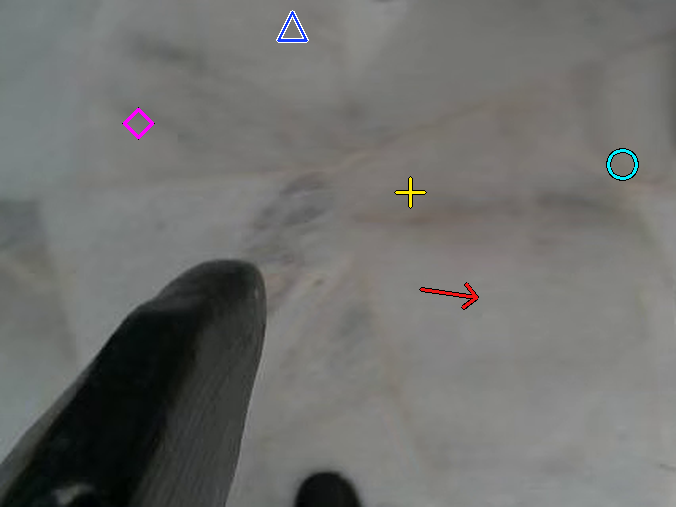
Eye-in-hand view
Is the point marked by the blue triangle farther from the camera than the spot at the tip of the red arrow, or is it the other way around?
The point marked by the blue triangle
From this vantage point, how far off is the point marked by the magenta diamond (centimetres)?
79.3 centimeters
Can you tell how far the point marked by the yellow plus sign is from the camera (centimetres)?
71.6 centimeters
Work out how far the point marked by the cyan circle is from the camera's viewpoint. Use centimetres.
72.4 centimeters
